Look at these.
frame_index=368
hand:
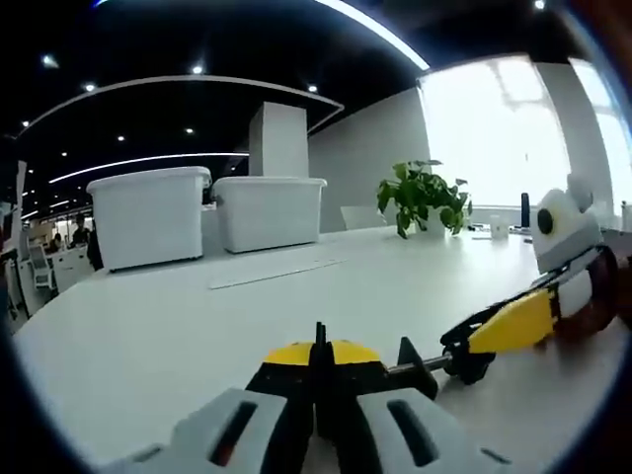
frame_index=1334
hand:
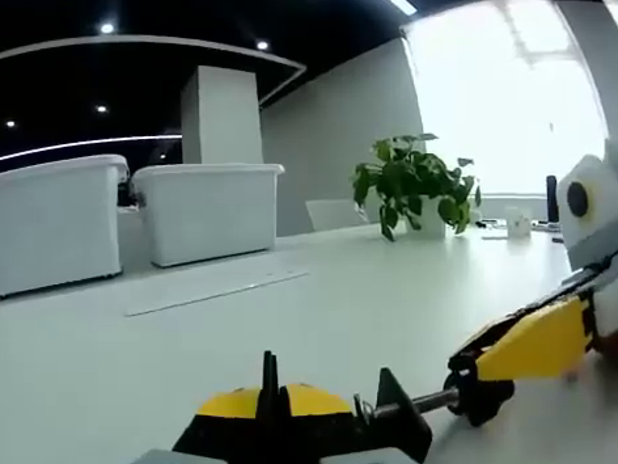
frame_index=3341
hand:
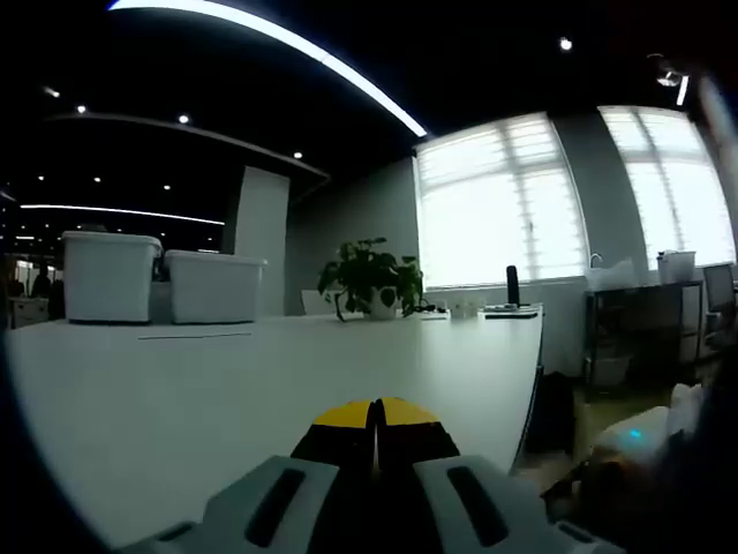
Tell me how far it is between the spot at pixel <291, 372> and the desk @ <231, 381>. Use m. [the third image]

About 0.073 metres.

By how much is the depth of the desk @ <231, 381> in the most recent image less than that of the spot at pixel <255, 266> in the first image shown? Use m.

0.265 metres.

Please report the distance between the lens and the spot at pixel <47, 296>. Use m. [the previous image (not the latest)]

About 0.351 metres.

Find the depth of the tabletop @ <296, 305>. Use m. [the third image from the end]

About 0.250 metres.

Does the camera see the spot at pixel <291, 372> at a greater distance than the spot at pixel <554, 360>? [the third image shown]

No.

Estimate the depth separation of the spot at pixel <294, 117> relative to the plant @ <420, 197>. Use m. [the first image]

About 2.118 metres.

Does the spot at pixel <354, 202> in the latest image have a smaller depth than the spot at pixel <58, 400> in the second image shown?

No.

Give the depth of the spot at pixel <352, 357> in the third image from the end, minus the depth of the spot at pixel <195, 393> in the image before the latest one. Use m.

-0.061 metres.

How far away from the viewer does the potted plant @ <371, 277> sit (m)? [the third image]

About 0.913 metres.

